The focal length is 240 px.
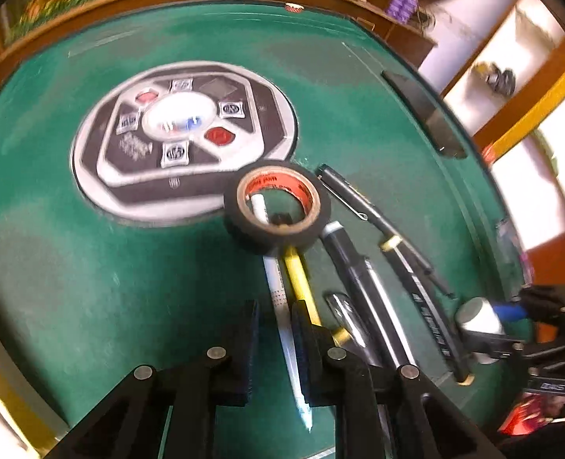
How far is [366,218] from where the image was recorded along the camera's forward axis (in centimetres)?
17.0

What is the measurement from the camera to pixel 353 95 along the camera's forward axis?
0.24 m

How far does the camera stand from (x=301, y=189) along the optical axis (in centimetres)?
14.7

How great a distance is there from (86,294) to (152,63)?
0.25 meters

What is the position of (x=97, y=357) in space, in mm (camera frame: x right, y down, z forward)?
(-106, 72, 93)

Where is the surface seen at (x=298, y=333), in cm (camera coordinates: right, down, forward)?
(0.7, 4.4, 9.4)

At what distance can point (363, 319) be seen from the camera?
133 mm

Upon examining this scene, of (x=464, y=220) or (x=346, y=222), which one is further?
(x=464, y=220)

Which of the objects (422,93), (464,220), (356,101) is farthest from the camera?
(422,93)

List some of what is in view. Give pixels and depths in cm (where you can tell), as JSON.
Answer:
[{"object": "white pen", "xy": [285, 325]}, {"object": "tape roll", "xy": [277, 207], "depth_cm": 15.6}]

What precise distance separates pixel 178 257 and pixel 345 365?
0.10 meters

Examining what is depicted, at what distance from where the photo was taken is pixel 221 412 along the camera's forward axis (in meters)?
0.10

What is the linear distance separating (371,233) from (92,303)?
191mm

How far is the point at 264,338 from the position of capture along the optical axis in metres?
0.12

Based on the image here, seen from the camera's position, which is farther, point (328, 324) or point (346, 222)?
point (346, 222)

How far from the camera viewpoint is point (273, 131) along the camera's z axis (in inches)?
7.15

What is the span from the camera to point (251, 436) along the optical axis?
97mm

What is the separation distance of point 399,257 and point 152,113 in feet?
0.74
